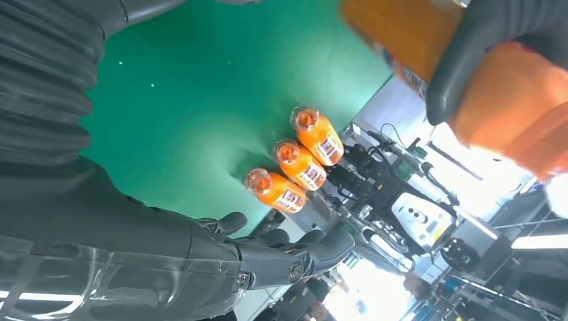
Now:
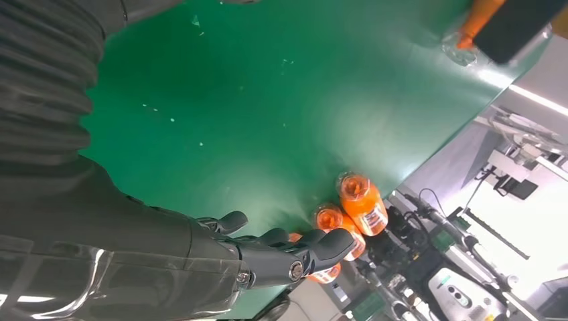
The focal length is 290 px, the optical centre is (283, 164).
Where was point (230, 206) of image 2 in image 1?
[192, 145]
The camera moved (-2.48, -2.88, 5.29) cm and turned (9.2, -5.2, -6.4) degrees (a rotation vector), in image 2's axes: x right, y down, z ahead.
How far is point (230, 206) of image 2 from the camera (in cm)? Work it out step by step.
In image 1: (192, 145)
Lens distortion: small
With the camera's turn undone = (192, 145) rotated by (-9.2, 5.2, 6.4) degrees = (220, 183)
Parallax in y = 183 - 206 = -23 px
Pixels from centre = 183 - 164 = 19 px
Depth = (focal length · move down - pixels from centre · move ahead) / parallax = (290 · (-2.88) - 19 · 5.29) / (-23) = (-835.2 - 100.51) / (-23) = -935.71 / (-23) = 40.7 cm
